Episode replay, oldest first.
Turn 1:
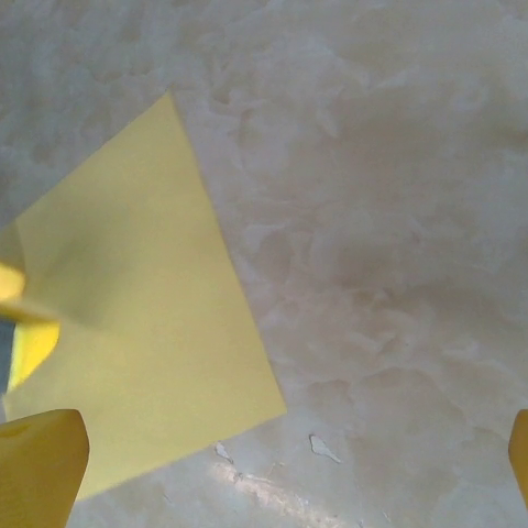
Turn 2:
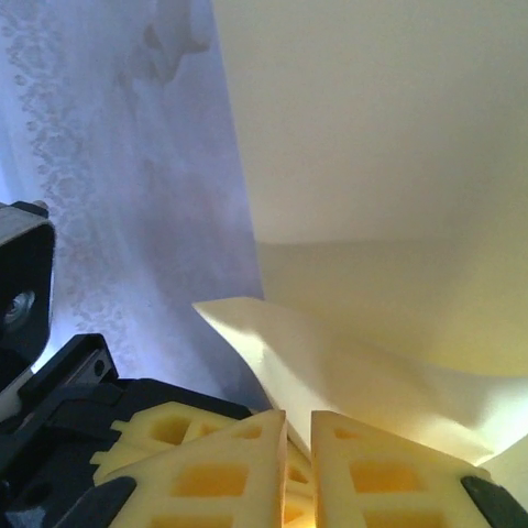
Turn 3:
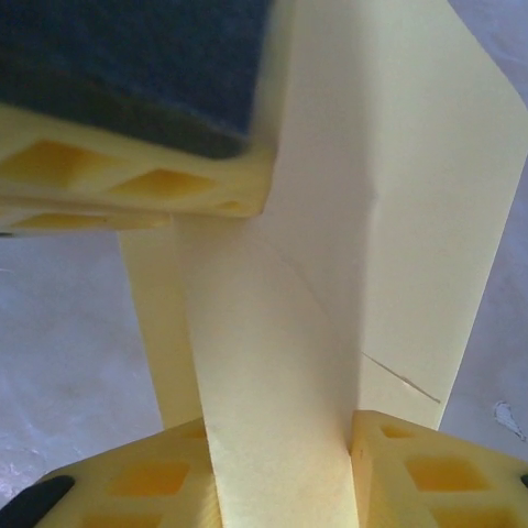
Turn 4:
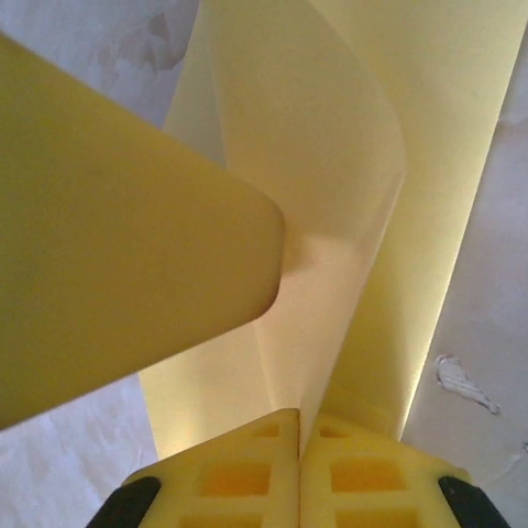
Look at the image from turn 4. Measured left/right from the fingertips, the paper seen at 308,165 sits 0.2 centimeters to the right.
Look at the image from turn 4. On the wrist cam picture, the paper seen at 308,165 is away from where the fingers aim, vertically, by 5.0 centimeters up.
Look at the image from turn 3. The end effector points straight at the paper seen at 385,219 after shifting 2.4 centimeters to the right and 3.2 centimeters up.
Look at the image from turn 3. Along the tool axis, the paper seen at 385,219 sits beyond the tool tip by 4.7 centimeters.
